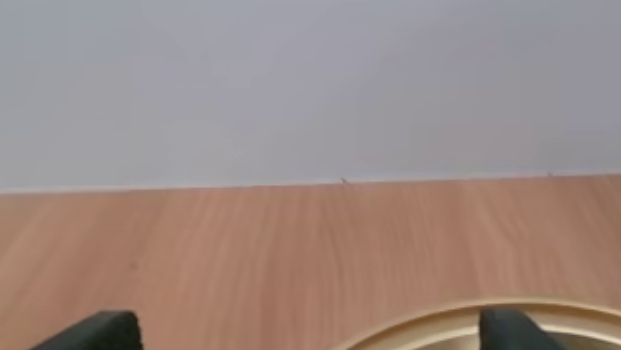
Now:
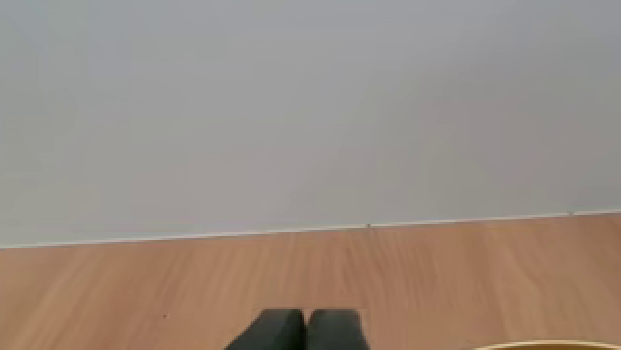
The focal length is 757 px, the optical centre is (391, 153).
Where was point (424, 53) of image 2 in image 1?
[405, 5]
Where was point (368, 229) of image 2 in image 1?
[343, 184]
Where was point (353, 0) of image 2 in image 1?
out of view
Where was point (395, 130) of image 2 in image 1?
[373, 84]
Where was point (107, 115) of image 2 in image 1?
[77, 60]
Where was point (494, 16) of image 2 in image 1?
out of view
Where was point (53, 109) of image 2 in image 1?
[20, 52]
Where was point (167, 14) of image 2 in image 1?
out of view
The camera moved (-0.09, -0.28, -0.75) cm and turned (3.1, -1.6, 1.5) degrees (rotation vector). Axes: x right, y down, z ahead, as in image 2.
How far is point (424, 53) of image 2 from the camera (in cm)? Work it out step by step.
In image 1: (405, 5)
Lens distortion: small
Without the rotation = (405, 5) rotated by (-3.1, 1.6, -1.5) degrees = (423, 46)
Shift in y = 46 - 53 = -7 px, too small to triangulate
Depth ≈ 46.8 cm
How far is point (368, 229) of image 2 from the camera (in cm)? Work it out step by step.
In image 1: (343, 184)
Lens distortion: small
Without the rotation = (343, 184) rotated by (-3.1, 1.6, -1.5) degrees = (365, 226)
Shift in x = 365 - 368 = -3 px, too small to triangulate
Depth ≈ 51.3 cm
